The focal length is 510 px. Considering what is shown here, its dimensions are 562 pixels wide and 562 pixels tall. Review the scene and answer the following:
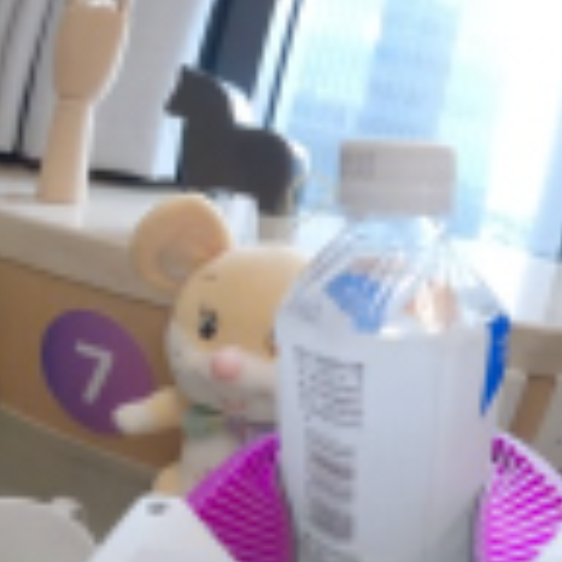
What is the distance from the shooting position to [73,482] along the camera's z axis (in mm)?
392

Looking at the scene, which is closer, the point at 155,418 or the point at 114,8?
the point at 155,418

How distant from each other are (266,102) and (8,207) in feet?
2.04

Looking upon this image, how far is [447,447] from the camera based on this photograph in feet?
0.32

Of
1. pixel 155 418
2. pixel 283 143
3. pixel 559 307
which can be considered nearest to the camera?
pixel 155 418

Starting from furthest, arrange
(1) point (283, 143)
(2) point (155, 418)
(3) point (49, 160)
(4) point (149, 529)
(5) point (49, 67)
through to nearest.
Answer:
(5) point (49, 67) → (3) point (49, 160) → (1) point (283, 143) → (2) point (155, 418) → (4) point (149, 529)

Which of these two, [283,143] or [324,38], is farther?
[324,38]

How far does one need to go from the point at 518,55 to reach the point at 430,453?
1.04 metres

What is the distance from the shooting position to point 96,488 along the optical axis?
1.298 ft

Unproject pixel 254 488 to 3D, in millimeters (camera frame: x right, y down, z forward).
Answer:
(-8, 51, 118)

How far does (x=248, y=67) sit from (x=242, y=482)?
2.745ft

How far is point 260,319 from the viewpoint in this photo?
29.4 cm

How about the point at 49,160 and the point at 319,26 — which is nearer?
the point at 49,160

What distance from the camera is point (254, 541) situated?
3.91 inches

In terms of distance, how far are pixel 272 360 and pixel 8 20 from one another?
0.71 metres

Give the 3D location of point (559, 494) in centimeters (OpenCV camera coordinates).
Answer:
(6.1, 5.2, 9.8)

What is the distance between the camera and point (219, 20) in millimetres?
834

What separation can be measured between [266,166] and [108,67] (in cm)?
21.5

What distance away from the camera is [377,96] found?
955 mm

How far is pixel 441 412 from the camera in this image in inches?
3.76

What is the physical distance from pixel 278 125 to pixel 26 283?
689mm

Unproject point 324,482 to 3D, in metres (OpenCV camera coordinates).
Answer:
(0.008, 0.045, 0.108)

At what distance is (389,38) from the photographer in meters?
0.92
